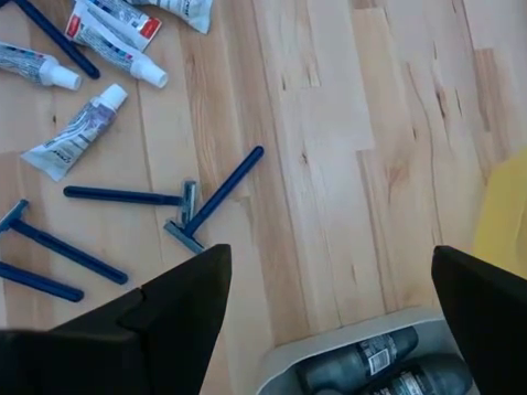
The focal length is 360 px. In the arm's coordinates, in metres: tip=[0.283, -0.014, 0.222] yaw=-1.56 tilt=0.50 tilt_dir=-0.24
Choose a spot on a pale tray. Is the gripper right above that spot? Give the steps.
Pale tray: at (347, 345)
Going straight down, the gripper lands at: (276, 248)
Gap right in the image ~ 0.060 m
Gap up in the image ~ -0.082 m
Image right, in the arm's axes = (cos(yaw), sin(yaw)) = (cos(-1.56), sin(-1.56)) = (0.011, -1.000)
Image up, in the arm's axes = (-sin(yaw), cos(yaw)) = (1.000, 0.011)
Move = gap right * image right + gap up * image up = 0.060 * (0.011, -1.000) + (-0.082) * (1.000, 0.011) = (-0.081, -0.061) m
Goal = tip + move = (0.283, -0.014) + (-0.081, -0.061) = (0.202, -0.075) m
Distance to move = sqrt((-0.081)**2 + (-0.061)**2) = 0.101 m
Lined up (within 0.02 m)? 0.101 >= 0.02, so no
